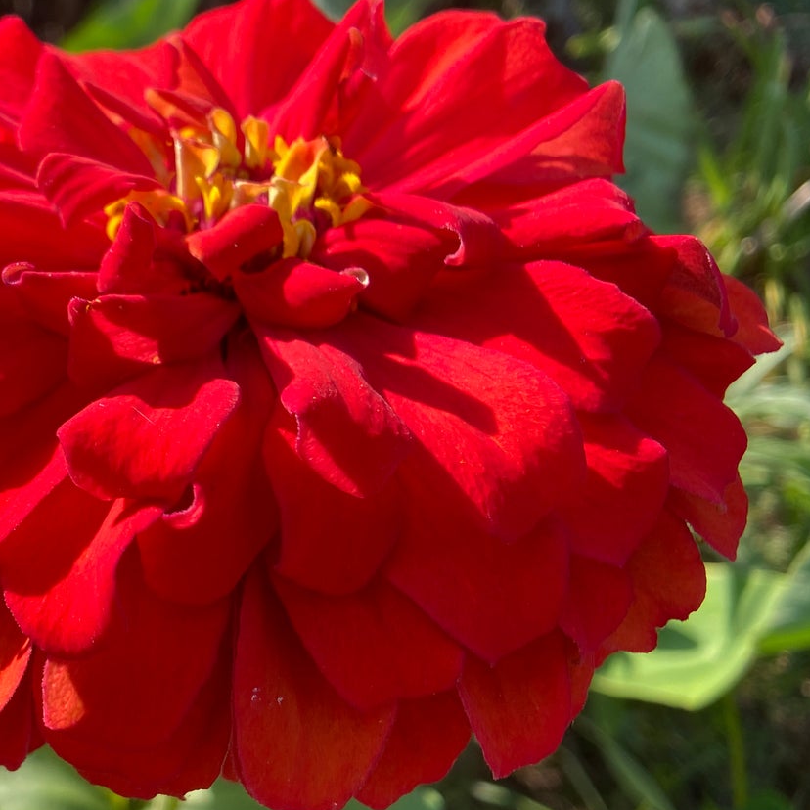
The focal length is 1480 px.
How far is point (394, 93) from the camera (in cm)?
17.9
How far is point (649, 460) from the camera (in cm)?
14.1
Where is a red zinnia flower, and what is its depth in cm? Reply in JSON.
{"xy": [240, 401], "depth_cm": 14.7}
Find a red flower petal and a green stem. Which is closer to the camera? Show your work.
Red flower petal: at (293, 715), depth ≈ 14.1 cm
Green stem: at (735, 750), depth ≈ 25.5 cm
Compare the depths: 14.1 < 25.5
Closer to the camera: red flower petal
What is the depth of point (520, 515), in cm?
13.7
